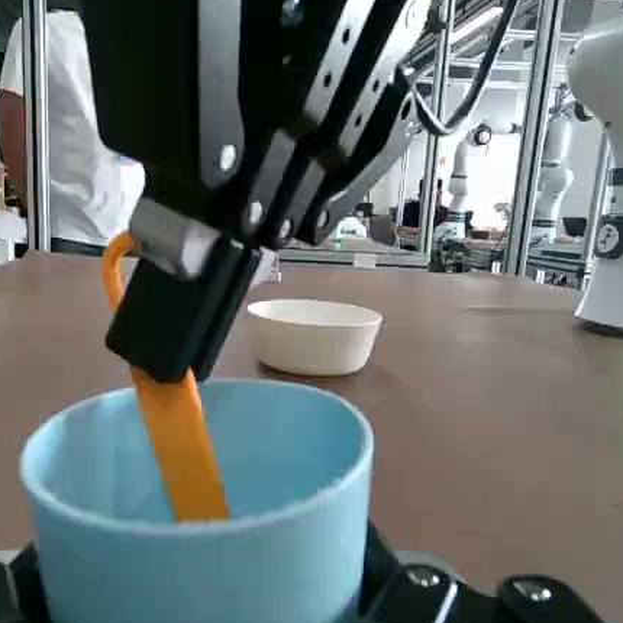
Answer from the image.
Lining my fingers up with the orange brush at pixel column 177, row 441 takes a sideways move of 9 mm to the left.
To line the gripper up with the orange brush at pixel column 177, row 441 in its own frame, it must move 25 mm up.
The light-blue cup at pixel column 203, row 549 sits 72 mm from the gripper's fingertips.
